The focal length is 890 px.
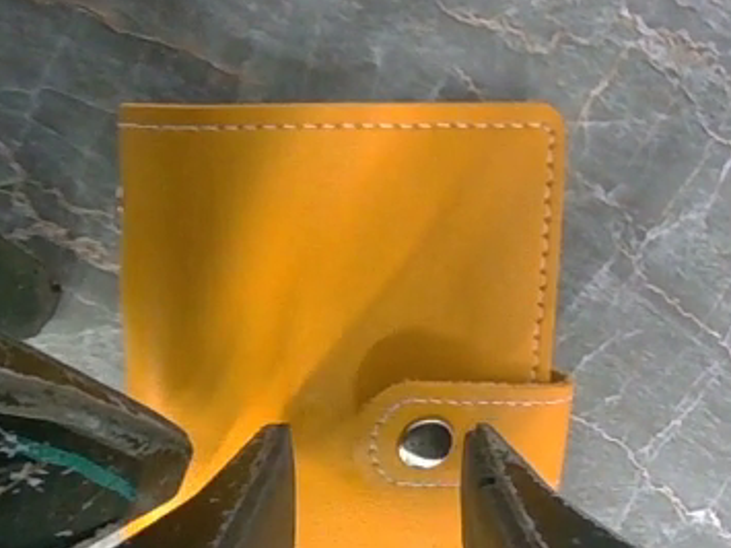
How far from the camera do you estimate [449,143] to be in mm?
144

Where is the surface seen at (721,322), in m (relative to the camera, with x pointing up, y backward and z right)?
(-0.010, -0.178, 0.072)

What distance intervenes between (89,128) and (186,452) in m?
0.061

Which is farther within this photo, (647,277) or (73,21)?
(647,277)

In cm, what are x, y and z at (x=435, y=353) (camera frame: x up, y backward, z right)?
(-1.4, -15.1, 1.2)

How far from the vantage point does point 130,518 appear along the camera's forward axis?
5.12 inches

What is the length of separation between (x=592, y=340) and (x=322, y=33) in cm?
7.8

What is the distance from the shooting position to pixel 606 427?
18.0 centimetres

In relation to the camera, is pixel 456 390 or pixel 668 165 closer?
pixel 456 390

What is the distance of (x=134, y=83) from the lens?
0.514 feet

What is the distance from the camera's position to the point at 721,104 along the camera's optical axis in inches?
6.67

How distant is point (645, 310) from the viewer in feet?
0.577

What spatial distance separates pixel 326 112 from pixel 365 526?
0.072 m

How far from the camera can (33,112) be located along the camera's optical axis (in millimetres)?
156

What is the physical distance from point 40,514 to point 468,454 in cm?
6.1

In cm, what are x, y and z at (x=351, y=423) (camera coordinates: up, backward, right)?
(-2.6, -15.2, -0.2)

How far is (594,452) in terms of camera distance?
18.1cm

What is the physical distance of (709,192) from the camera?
17.2 centimetres

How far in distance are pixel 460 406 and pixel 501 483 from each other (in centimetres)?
3.9
